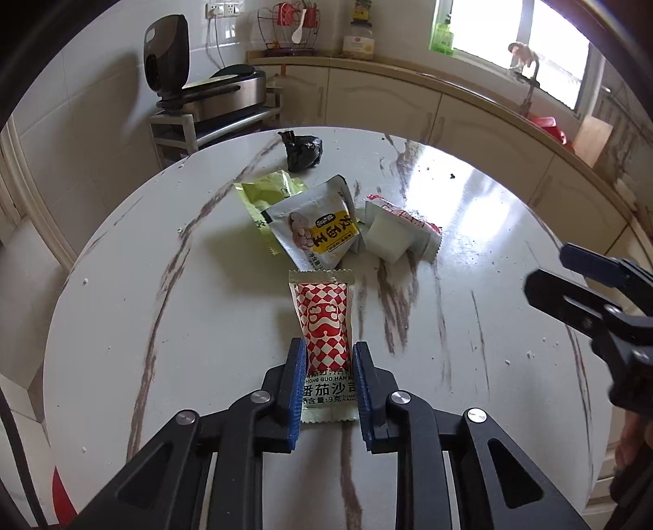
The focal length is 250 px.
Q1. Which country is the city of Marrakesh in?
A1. Marrakesh is in Morocco.

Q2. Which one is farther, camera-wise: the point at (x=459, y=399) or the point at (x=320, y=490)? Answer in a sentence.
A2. As for the point at (x=459, y=399) and the point at (x=320, y=490), the farther away is the point at (x=459, y=399).

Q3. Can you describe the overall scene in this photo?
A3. A round white table with brown marble-like veins stands in a kitchen, with several small wrappers and packets on it. A black gripper reaches in from the bottom around a red and white packet, and another black gripper is visible on the right. Cream cabinets, a curved counter and a bright window are in the background.

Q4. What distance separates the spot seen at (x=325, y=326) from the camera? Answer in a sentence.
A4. In this image, the depth of the spot seen at (x=325, y=326) is roughly 133 millimetres.

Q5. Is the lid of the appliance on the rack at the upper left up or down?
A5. Up

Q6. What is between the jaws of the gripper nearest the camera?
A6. A red and white checkered packet

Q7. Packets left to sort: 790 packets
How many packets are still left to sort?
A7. 790 packets

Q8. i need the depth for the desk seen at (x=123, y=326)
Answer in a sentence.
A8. The desk seen at (x=123, y=326) has a depth from the camera of 132 millimetres.

